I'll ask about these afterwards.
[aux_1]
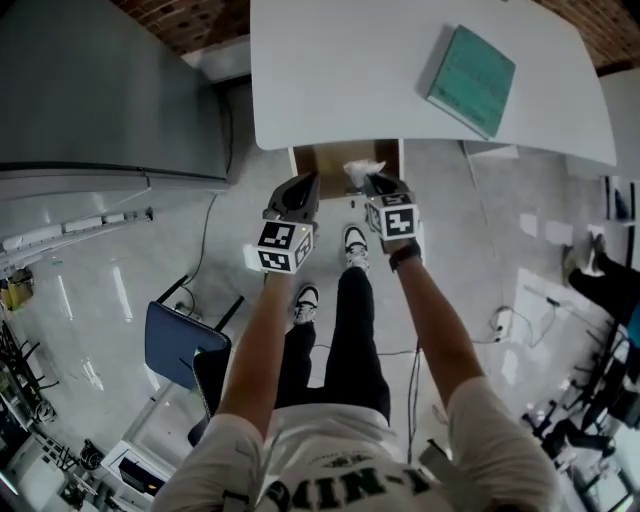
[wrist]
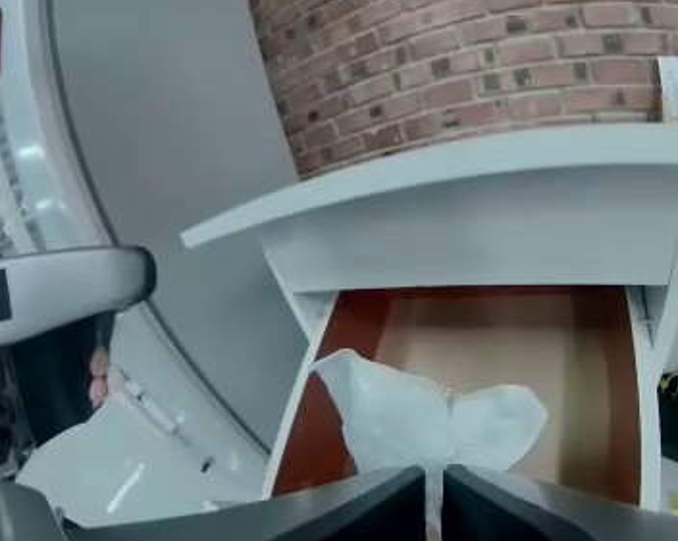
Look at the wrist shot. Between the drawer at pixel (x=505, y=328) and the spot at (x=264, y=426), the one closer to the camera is the drawer at pixel (x=505, y=328).
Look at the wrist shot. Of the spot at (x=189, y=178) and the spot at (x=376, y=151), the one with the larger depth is the spot at (x=376, y=151).
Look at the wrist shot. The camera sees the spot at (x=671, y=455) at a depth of 28.0cm.
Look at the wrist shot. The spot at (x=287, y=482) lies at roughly 22.1cm from the camera.
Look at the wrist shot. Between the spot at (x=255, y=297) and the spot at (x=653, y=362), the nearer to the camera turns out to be the spot at (x=653, y=362).
